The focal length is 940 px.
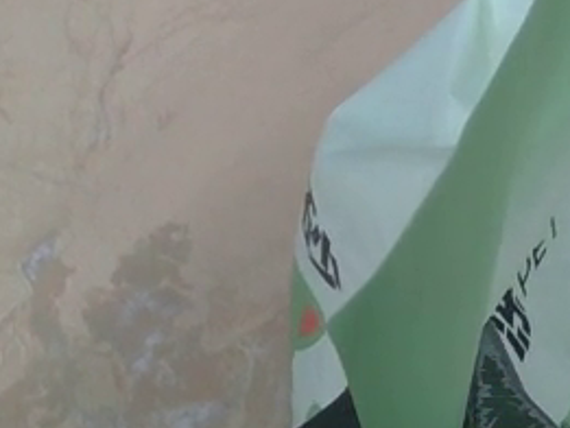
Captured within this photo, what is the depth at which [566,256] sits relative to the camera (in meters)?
0.176

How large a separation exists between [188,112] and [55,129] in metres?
0.061

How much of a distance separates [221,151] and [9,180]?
96 millimetres

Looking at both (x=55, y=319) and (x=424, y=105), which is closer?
(x=424, y=105)

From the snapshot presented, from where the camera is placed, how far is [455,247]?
0.093 m

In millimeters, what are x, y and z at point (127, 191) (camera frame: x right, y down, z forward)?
(-68, -11, 454)

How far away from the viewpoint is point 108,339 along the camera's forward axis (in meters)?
0.425

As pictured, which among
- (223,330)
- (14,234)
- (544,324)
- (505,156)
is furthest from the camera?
(14,234)

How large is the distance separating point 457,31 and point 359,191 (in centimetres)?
3.8

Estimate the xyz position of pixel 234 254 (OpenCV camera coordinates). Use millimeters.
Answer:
(-20, 18, 433)

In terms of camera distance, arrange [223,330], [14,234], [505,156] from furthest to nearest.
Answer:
[14,234] > [223,330] > [505,156]

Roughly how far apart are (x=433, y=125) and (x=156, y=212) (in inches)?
11.02

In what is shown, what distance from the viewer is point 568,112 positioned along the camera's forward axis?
0.366ft

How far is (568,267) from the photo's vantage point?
0.177 m

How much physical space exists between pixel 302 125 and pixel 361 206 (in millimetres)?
276

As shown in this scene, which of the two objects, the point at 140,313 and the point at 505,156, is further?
the point at 140,313

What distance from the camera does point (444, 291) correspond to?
0.301 ft

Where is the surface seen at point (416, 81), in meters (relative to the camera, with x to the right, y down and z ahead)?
(0.026, -0.026, 0.187)

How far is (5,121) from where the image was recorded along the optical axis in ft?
1.575

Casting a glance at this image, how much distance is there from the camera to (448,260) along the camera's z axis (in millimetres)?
92

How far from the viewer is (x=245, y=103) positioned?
466 mm

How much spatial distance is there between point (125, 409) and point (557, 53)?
335 millimetres

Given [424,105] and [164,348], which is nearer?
[424,105]
